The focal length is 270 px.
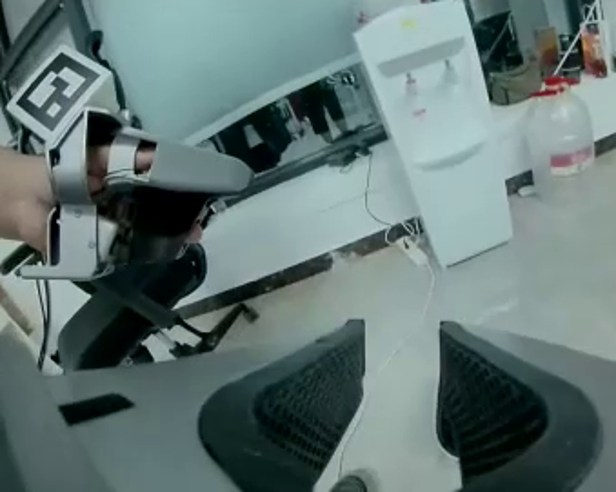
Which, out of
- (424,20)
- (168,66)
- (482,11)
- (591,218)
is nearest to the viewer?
(424,20)

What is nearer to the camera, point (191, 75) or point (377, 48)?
point (377, 48)

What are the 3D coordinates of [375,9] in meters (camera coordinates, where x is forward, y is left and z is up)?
(0.558, -0.141, 0.634)

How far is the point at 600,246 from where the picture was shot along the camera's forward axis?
0.58 meters

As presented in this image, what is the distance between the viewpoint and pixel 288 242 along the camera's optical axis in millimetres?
1279

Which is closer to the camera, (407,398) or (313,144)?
(407,398)

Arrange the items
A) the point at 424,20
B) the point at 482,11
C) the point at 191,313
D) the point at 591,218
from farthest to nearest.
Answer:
the point at 191,313 → the point at 482,11 → the point at 591,218 → the point at 424,20

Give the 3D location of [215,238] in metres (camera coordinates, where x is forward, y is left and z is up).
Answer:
(1.346, 0.436, 0.027)

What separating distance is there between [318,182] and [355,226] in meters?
0.24

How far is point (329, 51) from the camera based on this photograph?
109.6 centimetres

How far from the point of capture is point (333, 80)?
1.19 meters

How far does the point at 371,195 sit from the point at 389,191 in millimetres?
78

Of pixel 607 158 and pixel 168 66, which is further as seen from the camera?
pixel 168 66

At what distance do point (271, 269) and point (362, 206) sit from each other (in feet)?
1.78

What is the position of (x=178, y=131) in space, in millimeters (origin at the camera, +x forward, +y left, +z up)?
(1413, 719, 573)

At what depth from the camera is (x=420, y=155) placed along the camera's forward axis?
0.69 m

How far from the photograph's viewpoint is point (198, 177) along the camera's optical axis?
192 mm

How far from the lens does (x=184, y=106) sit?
1330 mm

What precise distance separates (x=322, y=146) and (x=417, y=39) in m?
0.90

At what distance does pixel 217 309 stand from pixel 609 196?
1.95m

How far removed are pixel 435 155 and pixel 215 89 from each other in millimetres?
1147

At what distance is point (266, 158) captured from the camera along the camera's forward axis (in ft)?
4.81

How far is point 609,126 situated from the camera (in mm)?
713
